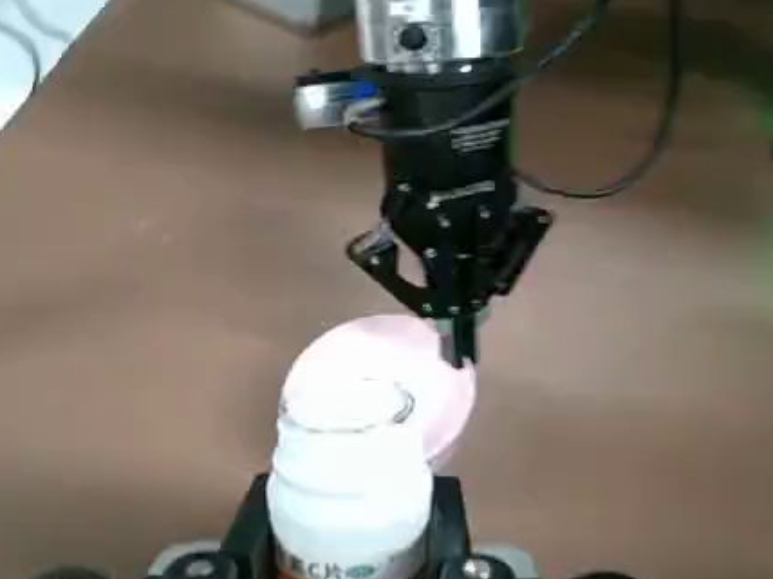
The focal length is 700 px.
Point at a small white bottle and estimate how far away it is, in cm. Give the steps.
Pixel: (351, 480)
Edges: (275, 535), (425, 535)
Span in the image = 425 − 275 = 150 px
Physical span ≈ 2.7 cm
Distance from the camera = focal length × physical span / span in the image = 700 × 2.7 / 150 = 12.6 cm
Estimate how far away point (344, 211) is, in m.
0.712
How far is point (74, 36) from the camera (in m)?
0.852
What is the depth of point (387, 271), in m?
0.440
